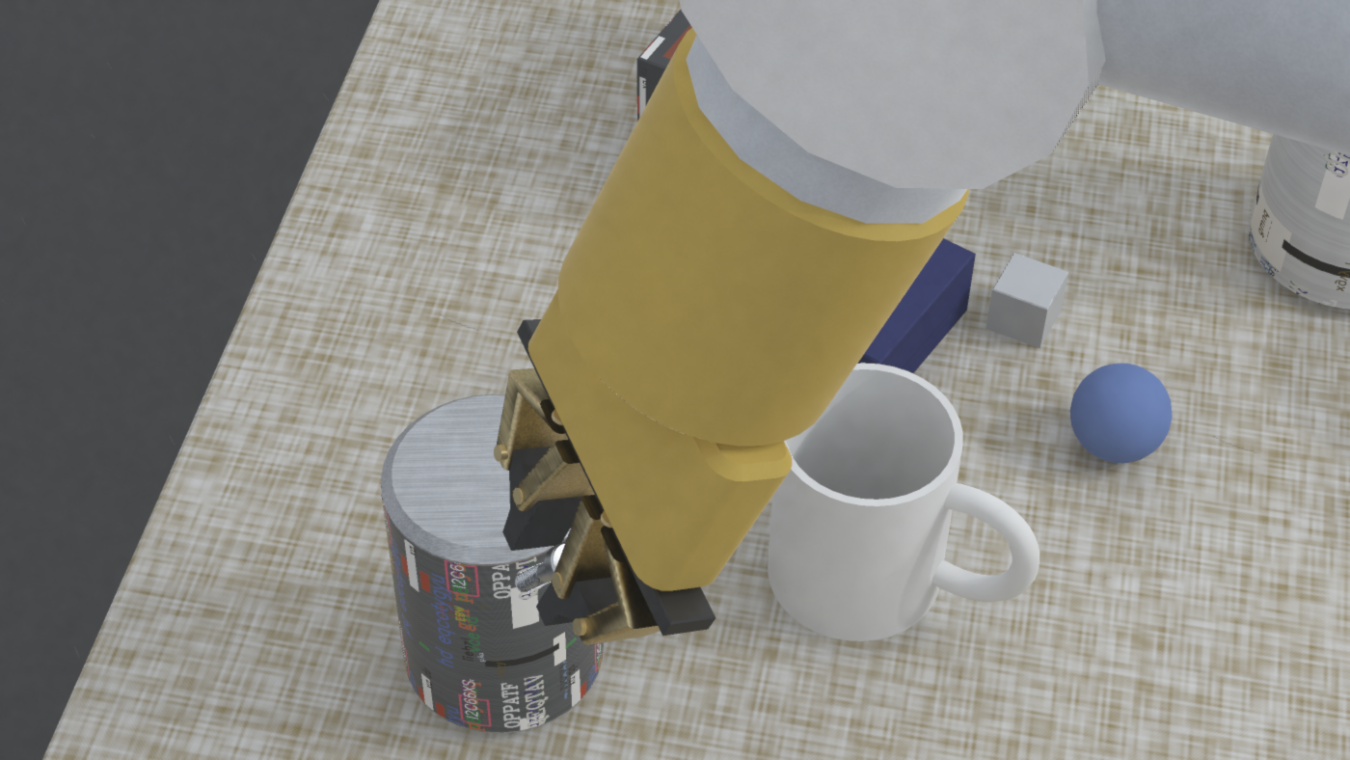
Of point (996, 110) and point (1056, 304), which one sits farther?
point (1056, 304)

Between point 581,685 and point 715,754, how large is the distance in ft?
0.18

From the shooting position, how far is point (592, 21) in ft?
3.64

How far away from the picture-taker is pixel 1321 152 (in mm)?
934

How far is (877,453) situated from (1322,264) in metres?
0.22

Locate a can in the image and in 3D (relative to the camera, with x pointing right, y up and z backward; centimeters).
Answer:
[468,581], at (-6.9, -6.7, -77.3)

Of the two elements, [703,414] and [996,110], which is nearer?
[996,110]

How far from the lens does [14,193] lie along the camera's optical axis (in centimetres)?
210.6

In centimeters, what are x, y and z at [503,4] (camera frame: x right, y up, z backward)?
(-8.2, 18.0, -111.7)

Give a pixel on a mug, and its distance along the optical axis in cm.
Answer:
(883, 543), 83.1 cm

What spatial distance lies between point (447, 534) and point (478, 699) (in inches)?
3.36

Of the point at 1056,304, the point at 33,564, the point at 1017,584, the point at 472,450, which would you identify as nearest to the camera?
the point at 472,450

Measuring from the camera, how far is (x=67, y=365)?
197.0 centimetres

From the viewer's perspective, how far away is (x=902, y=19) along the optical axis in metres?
0.45

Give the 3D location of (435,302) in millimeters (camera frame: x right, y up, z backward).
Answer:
(-102, 33, -988)

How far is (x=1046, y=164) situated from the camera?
41.25 inches

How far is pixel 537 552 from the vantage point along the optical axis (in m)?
0.77

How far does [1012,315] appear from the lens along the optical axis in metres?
0.97
